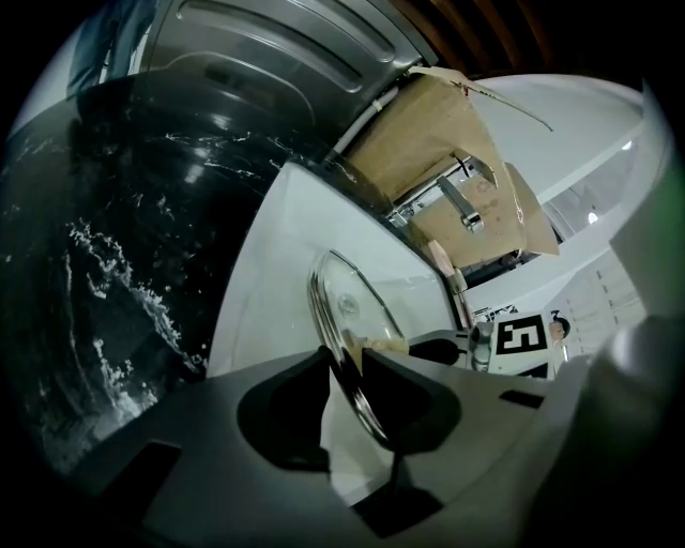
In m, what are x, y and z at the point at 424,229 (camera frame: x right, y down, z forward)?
(0.217, -0.115, 0.403)

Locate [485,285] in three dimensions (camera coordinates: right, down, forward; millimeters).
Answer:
(1261, 119, 1171)

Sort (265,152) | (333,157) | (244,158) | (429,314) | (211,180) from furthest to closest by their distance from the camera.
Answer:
(429,314)
(333,157)
(265,152)
(244,158)
(211,180)

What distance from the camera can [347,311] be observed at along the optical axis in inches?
12.42

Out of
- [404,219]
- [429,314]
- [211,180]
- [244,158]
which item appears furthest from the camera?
[429,314]

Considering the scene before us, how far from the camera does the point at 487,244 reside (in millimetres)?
403

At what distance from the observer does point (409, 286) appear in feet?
1.340

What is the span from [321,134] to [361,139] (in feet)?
0.328

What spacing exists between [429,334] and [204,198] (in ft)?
0.937

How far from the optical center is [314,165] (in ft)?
0.568

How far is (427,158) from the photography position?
0.248 metres

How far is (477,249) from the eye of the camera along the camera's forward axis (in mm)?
437

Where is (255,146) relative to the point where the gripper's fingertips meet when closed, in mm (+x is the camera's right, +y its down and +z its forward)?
(-88, -167, 3)

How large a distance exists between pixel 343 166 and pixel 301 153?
9.1 cm

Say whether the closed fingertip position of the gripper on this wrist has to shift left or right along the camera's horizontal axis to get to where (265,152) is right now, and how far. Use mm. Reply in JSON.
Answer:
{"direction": "left", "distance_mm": 79}

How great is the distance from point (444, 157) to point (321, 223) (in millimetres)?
257

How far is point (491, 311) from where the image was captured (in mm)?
1030

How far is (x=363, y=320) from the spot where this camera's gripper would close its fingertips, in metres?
0.235

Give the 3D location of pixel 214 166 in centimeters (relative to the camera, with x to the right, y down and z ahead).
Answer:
(-8.6, -7.0, 7.8)

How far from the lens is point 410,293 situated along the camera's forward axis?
0.408 m

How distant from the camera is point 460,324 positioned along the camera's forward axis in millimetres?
330

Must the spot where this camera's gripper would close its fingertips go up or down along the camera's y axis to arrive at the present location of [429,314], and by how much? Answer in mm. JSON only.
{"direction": "down", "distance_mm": 54}

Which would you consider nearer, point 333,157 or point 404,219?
point 333,157

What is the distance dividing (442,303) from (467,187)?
281 mm

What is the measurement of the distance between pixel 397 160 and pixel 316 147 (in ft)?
0.547

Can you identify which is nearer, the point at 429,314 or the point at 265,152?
the point at 265,152

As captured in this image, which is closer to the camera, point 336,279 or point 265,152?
point 265,152
